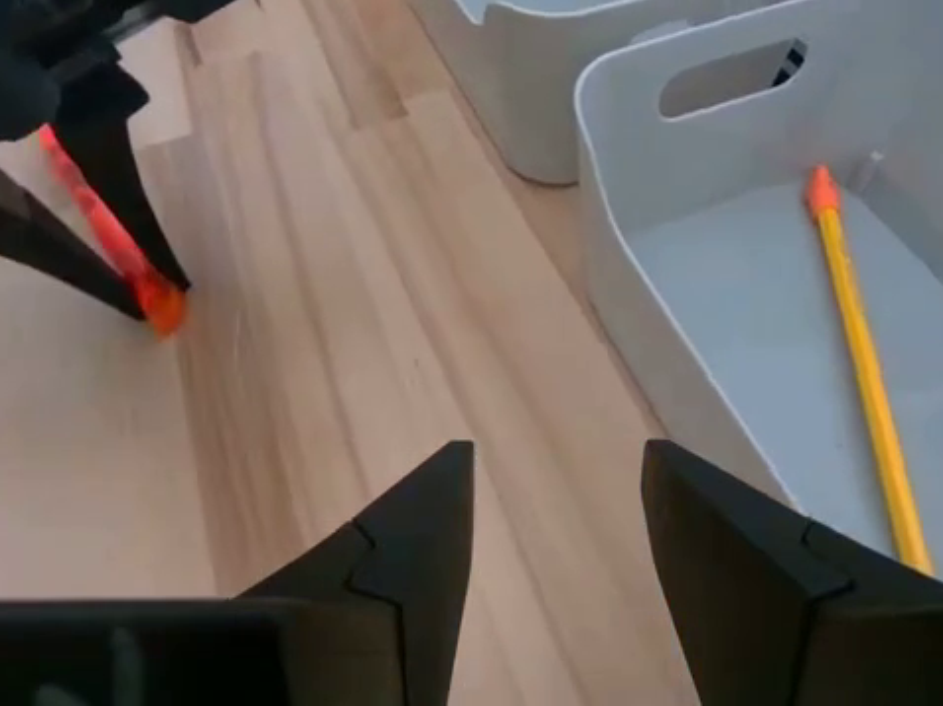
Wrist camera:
- Is the yellow pencil @ (x=821, y=190) less than 40 centimeters away from the gripper tips or not? (Y/N)
- Y
